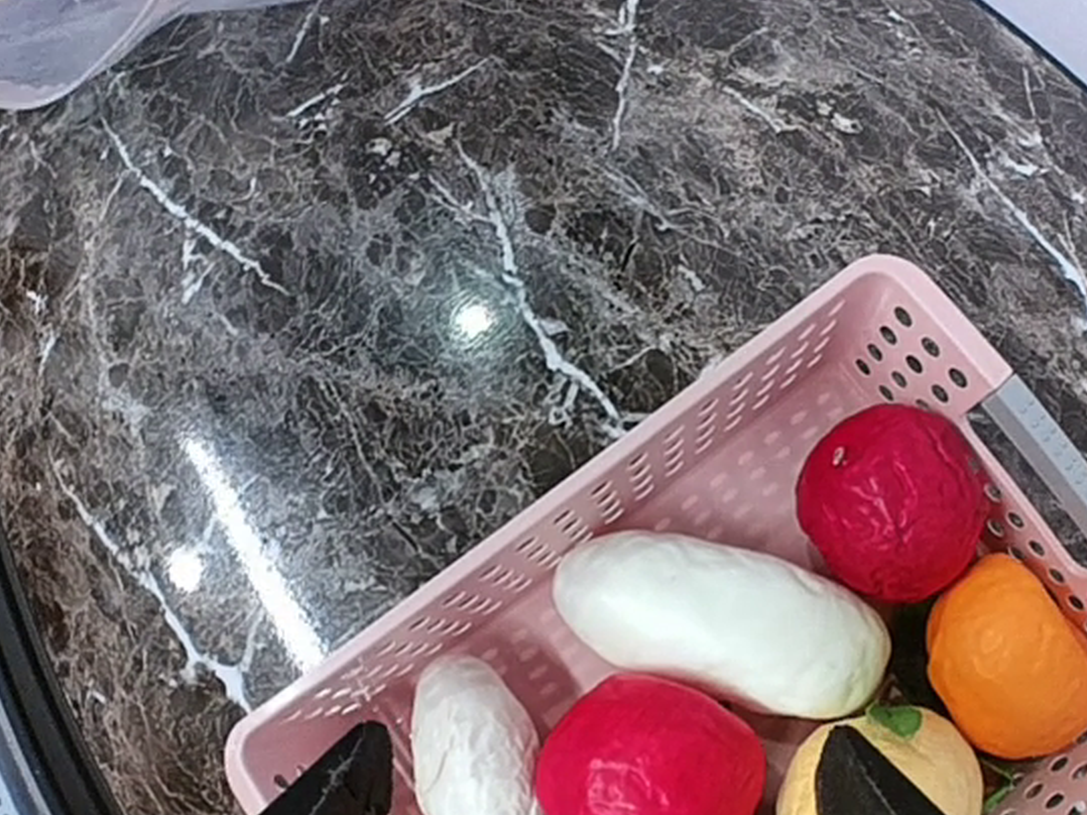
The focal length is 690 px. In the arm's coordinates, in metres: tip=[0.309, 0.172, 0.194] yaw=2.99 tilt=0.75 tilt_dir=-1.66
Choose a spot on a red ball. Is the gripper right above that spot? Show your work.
Red ball: at (650, 775)
Going straight down, the gripper lands at: (628, 690)
Error right in the image ≈ 0.006 m
Error up in the image ≈ -0.025 m
Image right, in the arm's axes = (cos(yaw), sin(yaw)) = (cos(2.99), sin(2.99)) = (-0.989, 0.151)
Image up, in the arm's axes = (-sin(yaw), cos(yaw)) = (-0.151, -0.989)
Move = error right × image right + error up × image up = 0.006 × (-0.989, 0.151) + (-0.025) × (-0.151, -0.989) = (-0.002, 0.026) m
New position = tip + move = (0.309, 0.172) + (-0.002, 0.026) = (0.307, 0.198) m
Length of the move = √((-0.002)² + 0.026²) = 0.026 m
Lined up (within 0.02 m)? 0.026 ≥ 0.02, so no
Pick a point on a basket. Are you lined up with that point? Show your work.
Basket: at (708, 469)
Going straight down, the gripper lands at: (628, 690)
Error right in the image ≈ 0.032 m
Error up in the image ≈ 0.086 m
Image right, in the arm's axes = (cos(yaw), sin(yaw)) = (cos(2.99), sin(2.99)) = (-0.989, 0.151)
Image up, in the arm's axes = (-sin(yaw), cos(yaw)) = (-0.151, -0.989)
Move = error right × image right + error up × image up = 0.032 × (-0.989, 0.151) + 0.086 × (-0.151, -0.989) = (-0.045, -0.080) m
New position = tip + move = (0.309, 0.172) + (-0.045, -0.080) = (0.264, 0.092) m
Length of the move = √((-0.045)² + (-0.080)²) = 0.092 m
Lined up (within 0.02 m)? 0.092 ≥ 0.02, so no
